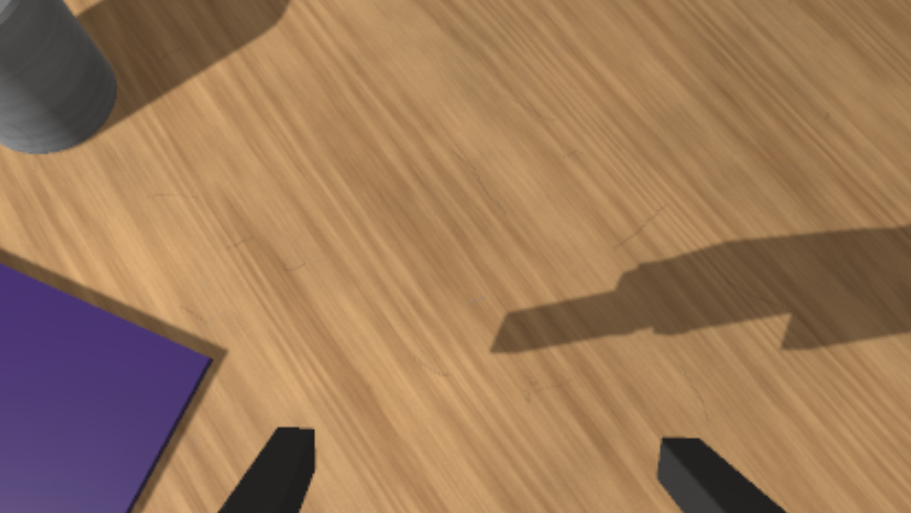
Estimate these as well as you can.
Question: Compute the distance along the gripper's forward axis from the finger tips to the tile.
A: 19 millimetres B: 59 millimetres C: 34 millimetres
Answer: C

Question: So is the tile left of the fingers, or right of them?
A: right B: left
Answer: B

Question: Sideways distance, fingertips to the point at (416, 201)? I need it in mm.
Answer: Left by 16 millimetres

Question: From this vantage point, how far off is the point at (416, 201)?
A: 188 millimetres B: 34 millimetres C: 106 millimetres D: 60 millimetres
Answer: A

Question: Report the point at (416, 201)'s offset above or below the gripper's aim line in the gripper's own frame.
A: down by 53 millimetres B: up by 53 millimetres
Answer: B

